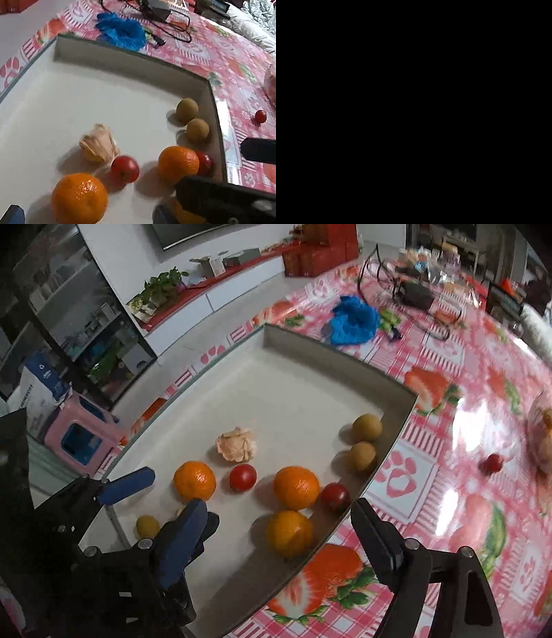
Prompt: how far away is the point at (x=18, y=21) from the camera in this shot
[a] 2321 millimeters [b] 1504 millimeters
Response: [b]

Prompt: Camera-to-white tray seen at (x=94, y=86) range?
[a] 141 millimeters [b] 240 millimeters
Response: [b]

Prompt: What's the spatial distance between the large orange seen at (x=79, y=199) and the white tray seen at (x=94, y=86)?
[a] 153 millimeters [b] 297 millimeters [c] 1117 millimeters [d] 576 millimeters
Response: [a]

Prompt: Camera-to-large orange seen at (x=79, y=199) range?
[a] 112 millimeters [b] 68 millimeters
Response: [a]

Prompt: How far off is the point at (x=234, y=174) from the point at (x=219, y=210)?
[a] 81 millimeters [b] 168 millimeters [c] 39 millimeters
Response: [b]

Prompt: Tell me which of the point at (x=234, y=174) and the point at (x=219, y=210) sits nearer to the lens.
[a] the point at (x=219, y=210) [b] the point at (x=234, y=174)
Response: [a]

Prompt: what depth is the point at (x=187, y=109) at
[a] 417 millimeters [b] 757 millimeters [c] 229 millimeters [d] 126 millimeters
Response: [c]

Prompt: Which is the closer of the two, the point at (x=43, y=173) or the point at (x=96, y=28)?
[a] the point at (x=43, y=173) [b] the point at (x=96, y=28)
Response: [a]

